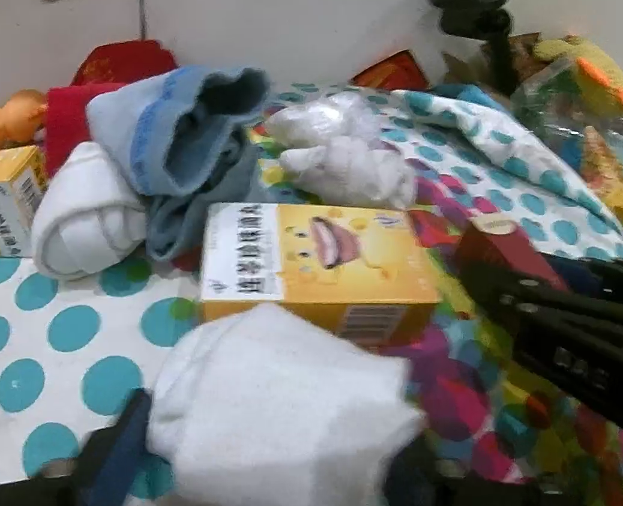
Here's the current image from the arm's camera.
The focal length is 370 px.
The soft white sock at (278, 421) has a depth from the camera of 0.082 m.
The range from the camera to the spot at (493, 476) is 0.111 m.
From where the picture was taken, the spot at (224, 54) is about 0.303 m away.
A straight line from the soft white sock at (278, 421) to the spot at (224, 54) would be 0.325 m long.
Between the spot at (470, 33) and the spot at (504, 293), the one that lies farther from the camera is the spot at (470, 33).
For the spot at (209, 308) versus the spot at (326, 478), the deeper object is the spot at (209, 308).
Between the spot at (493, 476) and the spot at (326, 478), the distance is 0.084 m.
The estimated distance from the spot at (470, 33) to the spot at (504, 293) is 0.302 m.
